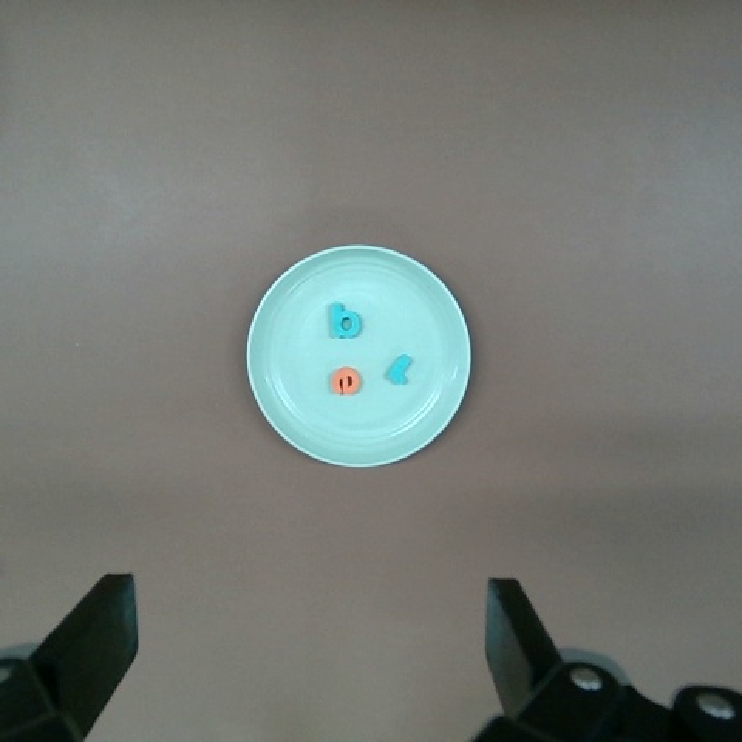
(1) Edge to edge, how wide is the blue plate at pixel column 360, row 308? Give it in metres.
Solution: 0.198 m
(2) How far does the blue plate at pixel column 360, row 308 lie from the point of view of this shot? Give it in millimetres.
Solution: 544 mm
